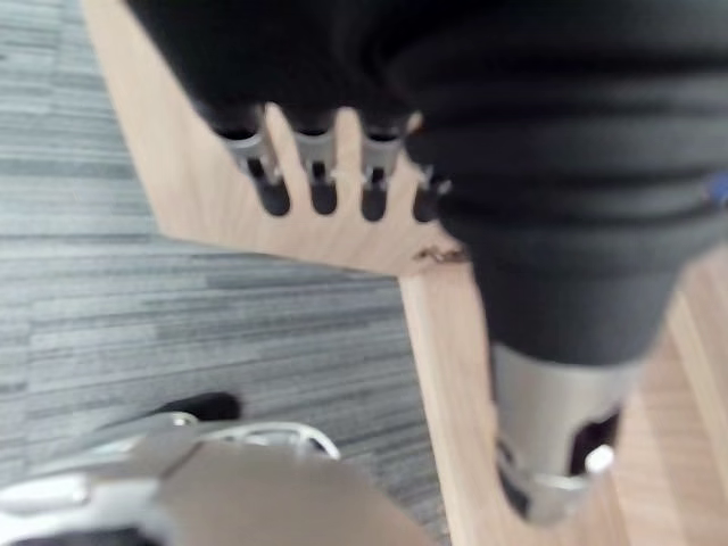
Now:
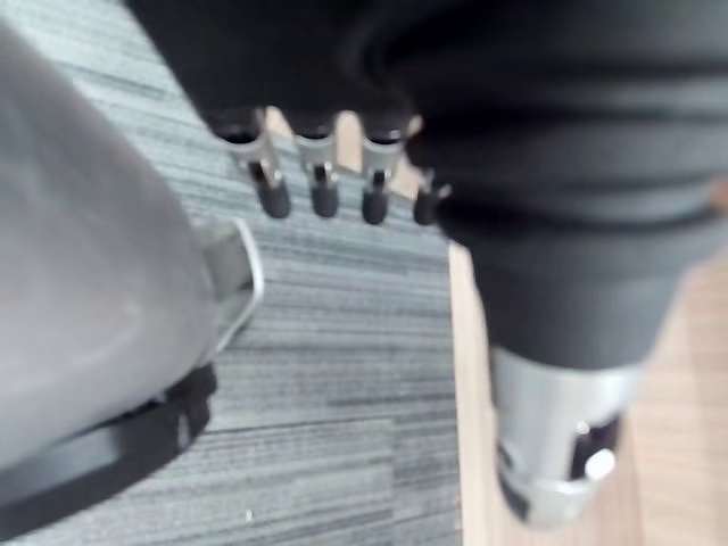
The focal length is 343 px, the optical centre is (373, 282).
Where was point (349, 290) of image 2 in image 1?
[320, 353]
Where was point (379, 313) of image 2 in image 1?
[348, 366]
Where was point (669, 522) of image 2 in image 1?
[635, 500]
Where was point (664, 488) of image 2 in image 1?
[626, 470]
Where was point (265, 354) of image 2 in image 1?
[259, 421]
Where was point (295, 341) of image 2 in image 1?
[281, 405]
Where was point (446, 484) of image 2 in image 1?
[430, 497]
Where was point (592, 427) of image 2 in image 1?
on the gripper
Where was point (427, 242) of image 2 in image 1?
[381, 296]
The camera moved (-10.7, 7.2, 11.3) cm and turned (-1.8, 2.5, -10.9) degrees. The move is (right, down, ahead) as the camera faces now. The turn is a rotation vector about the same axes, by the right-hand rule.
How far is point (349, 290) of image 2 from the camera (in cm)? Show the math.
Match in image 1: (320, 353)
Lens distortion: small
Corrected for the turn = (320, 353) rotated by (1.8, -2.5, 10.9) degrees = (293, 330)
Parallax in x = 293 - 349 = -56 px
Pixels from centre = 293 - 373 = -80 px
Depth = (focal length * move right - pixels from centre * move ahead) / parallax = (343 * (-10.7) - (-80) * 11.3) / (-56) = (-3670.1 - (-904)) / (-56) = -2766.1 / (-56) = 49.4 cm
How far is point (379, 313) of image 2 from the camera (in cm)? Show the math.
Match in image 1: (348, 366)
Lens distortion: small
Corrected for the turn = (348, 366) rotated by (1.8, -2.5, 10.9) degrees = (319, 347)
Parallax in x = 319 - 379 = -60 px
Pixels from centre = 319 - 373 = -54 px
Depth = (focal length * move right - pixels from centre * move ahead) / parallax = (343 * (-10.7) - (-54) * 11.3) / (-60) = (-3670.1 - (-610.2)) / (-60) = -3059.9 / (-60) = 51.0 cm
